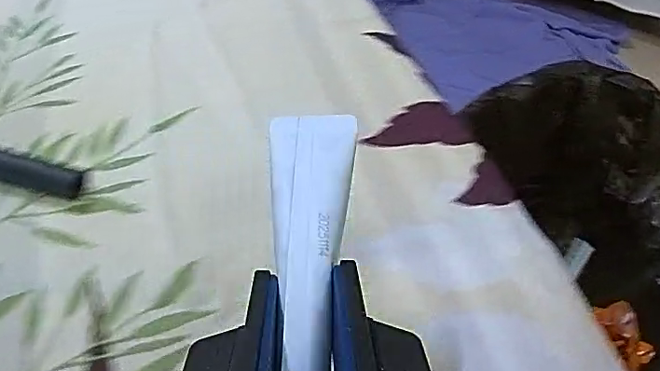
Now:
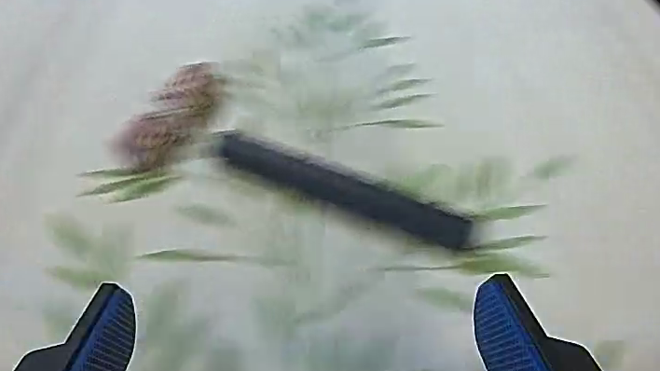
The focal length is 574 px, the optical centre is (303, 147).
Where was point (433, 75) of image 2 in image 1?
[86, 61]
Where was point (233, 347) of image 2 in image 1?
out of view
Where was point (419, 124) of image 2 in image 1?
[62, 102]
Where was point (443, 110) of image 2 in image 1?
[88, 87]
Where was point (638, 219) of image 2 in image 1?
[248, 156]
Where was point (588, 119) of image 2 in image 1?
[223, 77]
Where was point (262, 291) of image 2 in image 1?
out of view
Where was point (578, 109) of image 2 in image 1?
[215, 69]
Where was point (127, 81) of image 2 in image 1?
out of view
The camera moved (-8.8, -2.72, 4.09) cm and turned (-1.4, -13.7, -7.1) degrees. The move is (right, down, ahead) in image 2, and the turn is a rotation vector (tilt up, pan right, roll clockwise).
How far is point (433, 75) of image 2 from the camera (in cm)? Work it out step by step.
Same point in image 1: (86, 61)
Lens distortion: too large to triangulate
Depth by eye: about 23.9 cm
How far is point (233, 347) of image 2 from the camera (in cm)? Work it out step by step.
Same point in image 1: out of view, so can't triangulate
Depth by eye: about 15.5 cm
